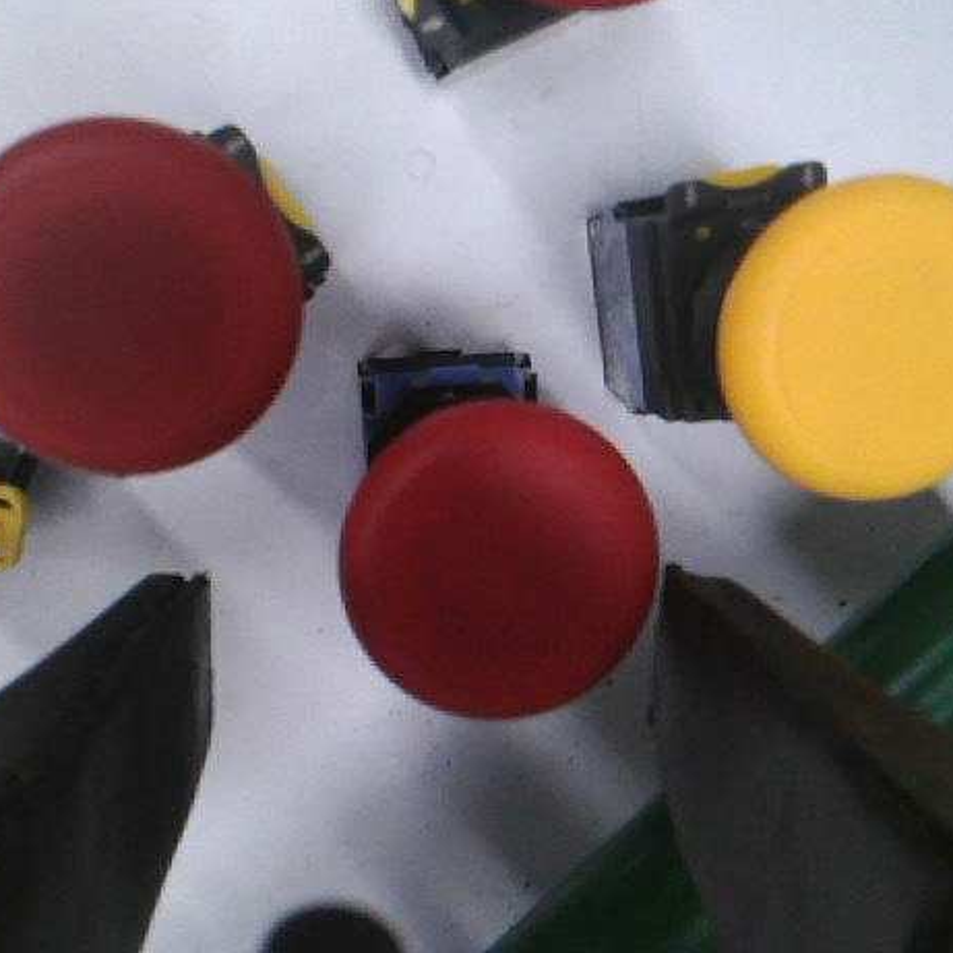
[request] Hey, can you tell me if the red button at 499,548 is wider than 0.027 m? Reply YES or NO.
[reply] YES
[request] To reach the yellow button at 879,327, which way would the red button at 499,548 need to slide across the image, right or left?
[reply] right
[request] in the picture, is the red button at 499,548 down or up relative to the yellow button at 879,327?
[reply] down
